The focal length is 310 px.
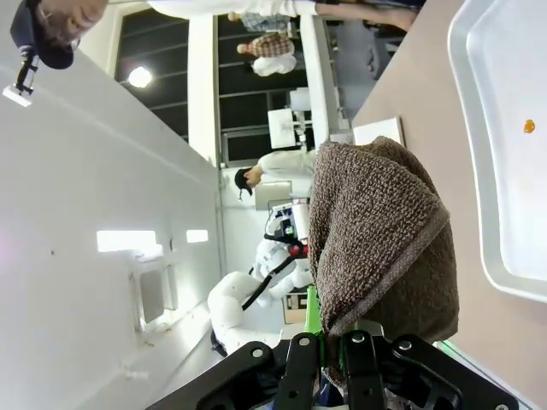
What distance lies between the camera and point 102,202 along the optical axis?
2386 millimetres

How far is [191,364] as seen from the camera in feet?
12.085

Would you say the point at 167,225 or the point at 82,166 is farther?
the point at 167,225

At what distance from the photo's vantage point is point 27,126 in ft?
4.925

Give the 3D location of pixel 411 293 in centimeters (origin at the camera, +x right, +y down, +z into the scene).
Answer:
(6.5, 3.6, 12.9)

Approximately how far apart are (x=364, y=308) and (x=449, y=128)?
0.442 m

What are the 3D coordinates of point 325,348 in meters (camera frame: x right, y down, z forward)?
(0.021, 0.050, 0.109)

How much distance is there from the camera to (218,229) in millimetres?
6086

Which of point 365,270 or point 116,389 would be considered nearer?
point 365,270

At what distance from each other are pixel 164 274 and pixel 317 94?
2.575 meters

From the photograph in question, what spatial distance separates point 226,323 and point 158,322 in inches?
98.95

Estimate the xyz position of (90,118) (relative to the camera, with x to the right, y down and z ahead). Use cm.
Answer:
(-148.2, -79.9, 221.8)

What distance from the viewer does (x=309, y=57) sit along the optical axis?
2.025m

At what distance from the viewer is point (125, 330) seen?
7.963 ft

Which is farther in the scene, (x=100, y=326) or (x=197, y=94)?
(x=197, y=94)

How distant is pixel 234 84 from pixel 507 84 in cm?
691.4

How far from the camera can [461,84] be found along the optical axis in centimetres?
33.6

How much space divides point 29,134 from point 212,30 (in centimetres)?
606.4

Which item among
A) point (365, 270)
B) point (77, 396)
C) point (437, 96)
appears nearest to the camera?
point (365, 270)

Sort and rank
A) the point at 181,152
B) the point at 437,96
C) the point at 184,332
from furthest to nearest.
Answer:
the point at 181,152 > the point at 184,332 > the point at 437,96

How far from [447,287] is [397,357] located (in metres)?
0.059

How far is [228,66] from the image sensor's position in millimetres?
6515

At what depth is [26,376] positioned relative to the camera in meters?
1.209
